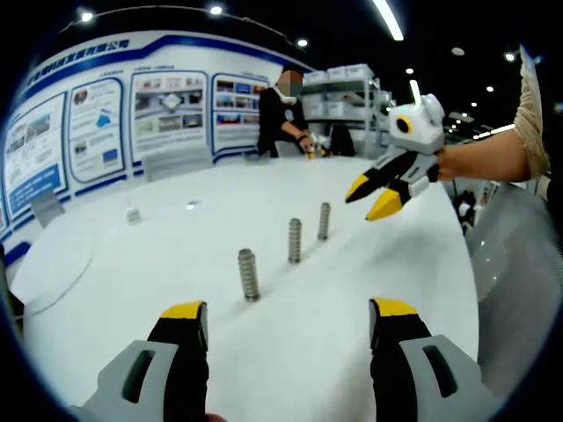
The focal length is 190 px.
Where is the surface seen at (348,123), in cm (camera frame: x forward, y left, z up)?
(228.1, -89.5, 129.1)

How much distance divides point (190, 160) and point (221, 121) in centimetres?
137.7

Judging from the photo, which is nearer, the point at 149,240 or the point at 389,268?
the point at 389,268

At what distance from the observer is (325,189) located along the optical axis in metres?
0.56

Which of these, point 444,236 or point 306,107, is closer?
point 444,236

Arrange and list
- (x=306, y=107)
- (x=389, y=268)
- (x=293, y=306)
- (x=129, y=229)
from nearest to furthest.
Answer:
(x=293, y=306) → (x=389, y=268) → (x=129, y=229) → (x=306, y=107)

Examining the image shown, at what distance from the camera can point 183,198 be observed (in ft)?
1.63

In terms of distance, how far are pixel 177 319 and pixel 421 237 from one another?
14.82 inches

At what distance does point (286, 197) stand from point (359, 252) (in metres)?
0.28

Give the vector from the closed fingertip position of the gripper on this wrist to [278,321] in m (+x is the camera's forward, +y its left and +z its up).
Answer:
(0.038, 0.010, -0.040)

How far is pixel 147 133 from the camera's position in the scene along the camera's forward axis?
1.42 m

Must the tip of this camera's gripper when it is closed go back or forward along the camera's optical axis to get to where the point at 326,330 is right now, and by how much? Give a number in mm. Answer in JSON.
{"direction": "forward", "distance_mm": 27}

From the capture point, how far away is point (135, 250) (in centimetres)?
24.2

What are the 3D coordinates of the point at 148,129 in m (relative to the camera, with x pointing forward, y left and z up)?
(1.408, 1.429, 0.899)

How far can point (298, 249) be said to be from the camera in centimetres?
23.0

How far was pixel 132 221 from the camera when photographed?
1.017ft

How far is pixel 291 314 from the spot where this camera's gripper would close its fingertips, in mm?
59

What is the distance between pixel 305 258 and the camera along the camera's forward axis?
24.5cm

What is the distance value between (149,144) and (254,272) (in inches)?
81.59

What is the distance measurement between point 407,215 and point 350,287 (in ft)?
0.97

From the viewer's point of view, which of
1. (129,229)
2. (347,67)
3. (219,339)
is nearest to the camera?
(219,339)

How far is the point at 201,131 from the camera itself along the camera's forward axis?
1.88 m

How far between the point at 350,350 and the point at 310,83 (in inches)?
116.70

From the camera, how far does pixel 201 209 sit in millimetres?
412

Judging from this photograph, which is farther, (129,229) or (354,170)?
(354,170)

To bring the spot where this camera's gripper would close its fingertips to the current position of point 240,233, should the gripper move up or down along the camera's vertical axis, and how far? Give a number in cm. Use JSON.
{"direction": "up", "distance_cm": 2.8}

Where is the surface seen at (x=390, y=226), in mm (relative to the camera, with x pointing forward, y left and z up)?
(327, -208, -21)
